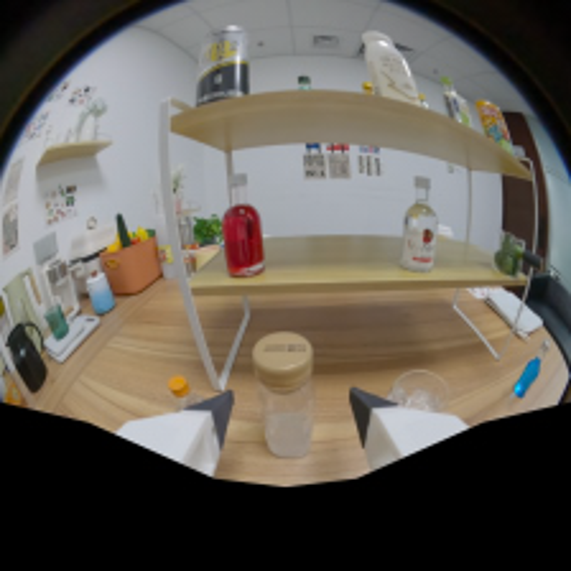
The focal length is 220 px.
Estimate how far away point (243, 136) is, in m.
0.23
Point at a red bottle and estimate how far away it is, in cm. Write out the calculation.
Position in the image: (240, 225)
Edge pixels: (222, 227), (258, 224)
Apparent size = √((258 − 222)² + (227 − 224)²) = 36 px
True size ≈ 3.4 cm
Depth = focal length × true size / apparent size = 220 × 3.4 / 36 = 20.8 cm
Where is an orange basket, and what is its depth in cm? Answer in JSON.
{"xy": [133, 268], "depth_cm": 55.1}
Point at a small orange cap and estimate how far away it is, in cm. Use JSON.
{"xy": [179, 386], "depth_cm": 16.4}
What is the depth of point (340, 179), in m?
1.77
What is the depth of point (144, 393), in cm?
25.5
